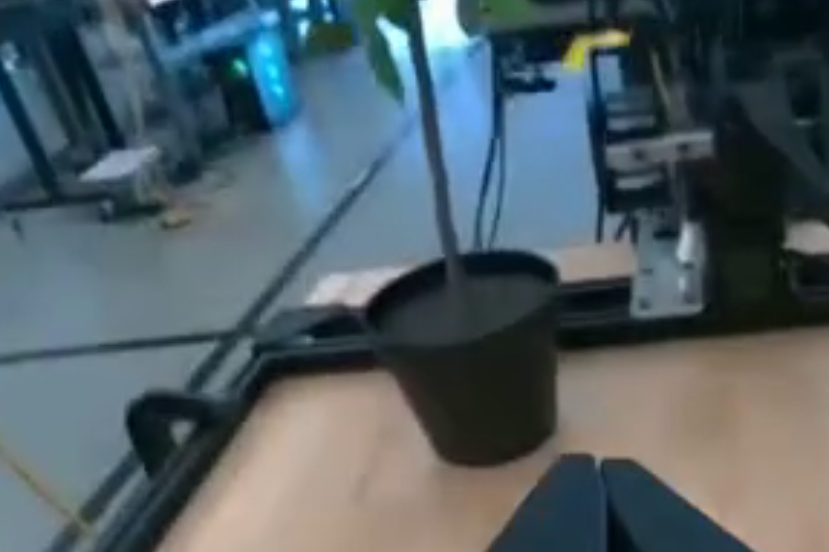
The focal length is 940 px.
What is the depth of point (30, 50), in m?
4.146
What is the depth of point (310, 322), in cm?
74.7
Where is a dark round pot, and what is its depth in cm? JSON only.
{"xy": [466, 348], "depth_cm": 51.6}
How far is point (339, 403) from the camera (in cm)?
66.9
